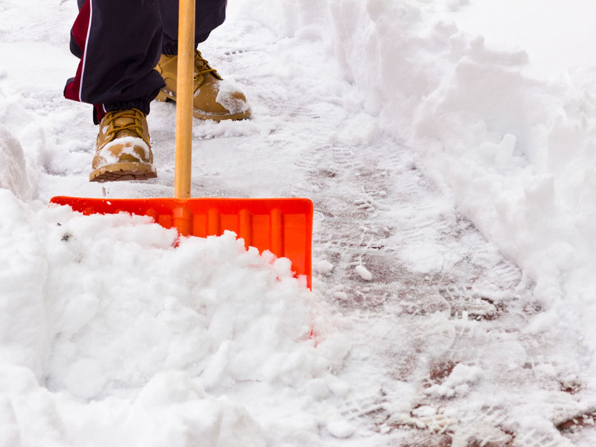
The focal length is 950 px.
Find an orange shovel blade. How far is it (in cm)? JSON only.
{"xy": [223, 216], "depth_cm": 149.7}
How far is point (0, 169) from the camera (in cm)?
160.1
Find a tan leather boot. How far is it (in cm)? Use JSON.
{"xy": [205, 91], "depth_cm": 205.0}
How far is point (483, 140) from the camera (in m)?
1.704
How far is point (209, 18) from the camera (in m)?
2.016
